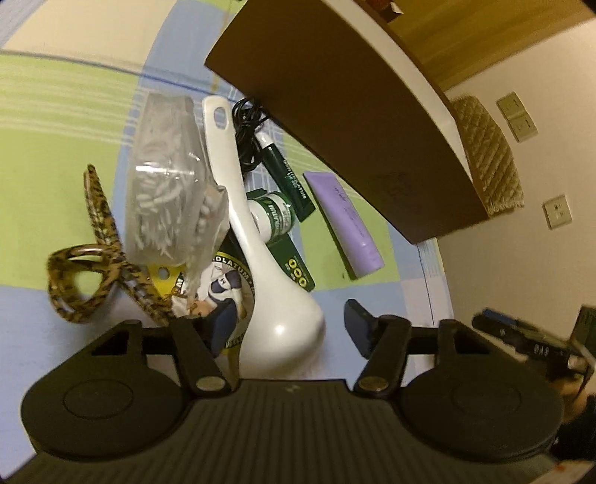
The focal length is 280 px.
camera depth of the surface at (421, 267): 0.388 m
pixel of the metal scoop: no metal scoop in this image
estimated 3D distance, the surface at (433, 143) to the leopard-print hair clip at pixel (89, 268): 0.295 m
pixel of the purple tube: (346, 223)
green tube position in the image: (286, 174)
white ladle pixel: (260, 256)
